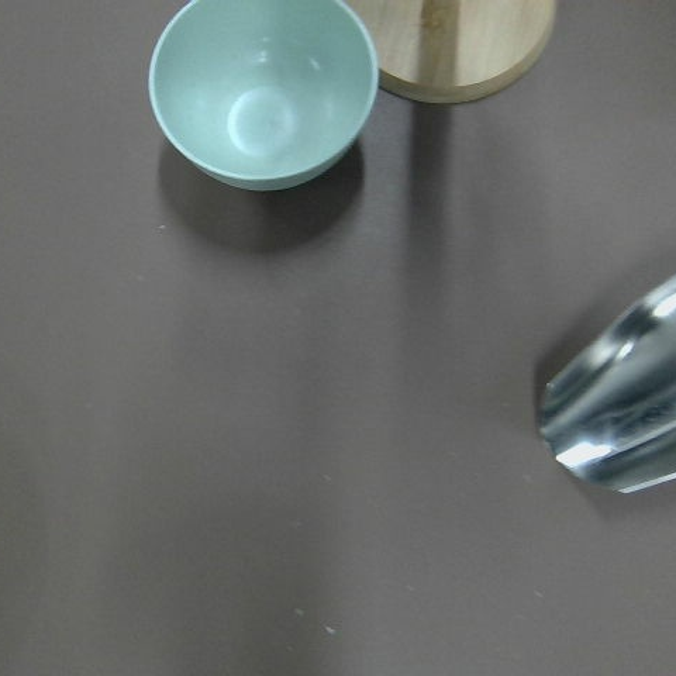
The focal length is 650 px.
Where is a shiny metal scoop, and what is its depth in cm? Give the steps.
Position in the image: (633, 414)
Edges: (632, 306), (632, 490)
Apparent size = 490 − 306 = 184 px
Real size ≈ 10.0 cm
Depth = focal length × real size ÷ apparent size = 650 × 10.0 ÷ 184 = 35.3 cm
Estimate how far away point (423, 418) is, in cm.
38.4
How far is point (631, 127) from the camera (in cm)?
41.2
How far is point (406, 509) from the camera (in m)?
0.374
